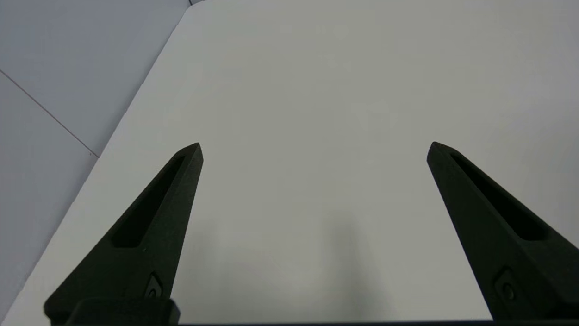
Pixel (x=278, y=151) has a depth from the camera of 28cm.
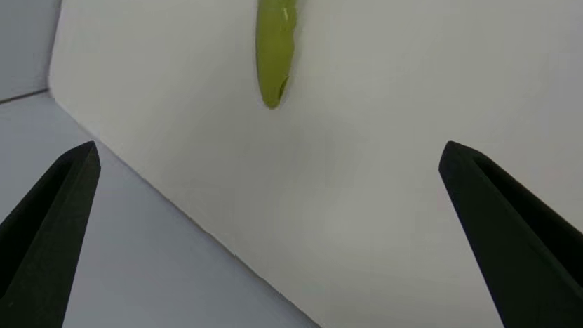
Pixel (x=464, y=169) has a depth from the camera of 11cm.
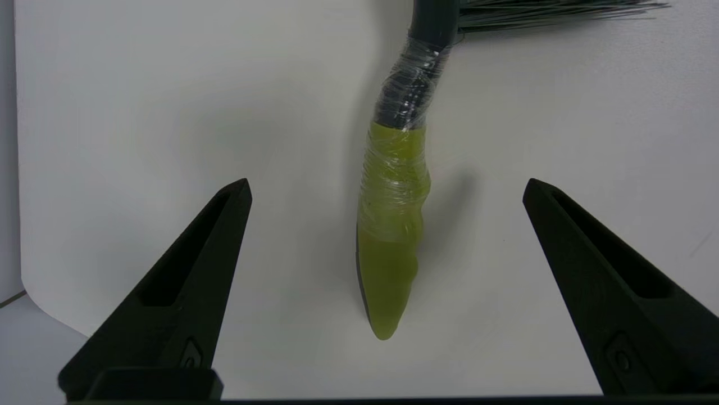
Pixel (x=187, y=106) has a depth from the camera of 19cm.
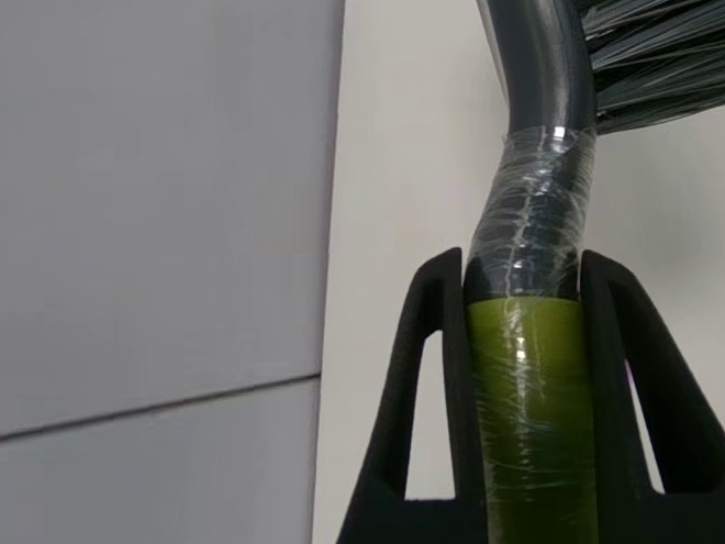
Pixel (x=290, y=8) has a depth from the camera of 40cm.
